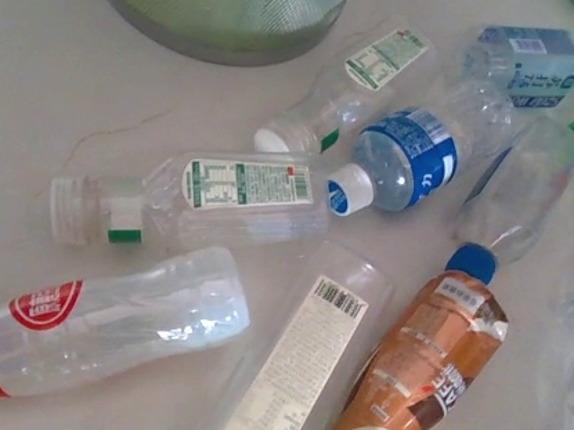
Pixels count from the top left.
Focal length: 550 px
Q1. Give me the depth of the spot at (244, 235). Report lengths in centimeters. Reply in plain English.
A1. It's 32.1 cm away.

Q2. Order the spot at (50, 336) and the spot at (54, 105) by distance to the camera: which is closest? Reply in plain English.
A2. That's the spot at (50, 336).

Q3. If you measured from the camera, would the spot at (255, 179) or the scattered plastic bottles located at (127, 331) be closer? Reply in plain English.
A3. The scattered plastic bottles located at (127, 331) is the nearer one.

Q4. Depth ordering question: the spot at (291, 220) in front of the spot at (49, 85) relative to the camera? Reply YES or NO.
A4. YES

Q5. the camera and the spot at (361, 289) less than 70 cm apart? Reply YES or NO.
A5. YES

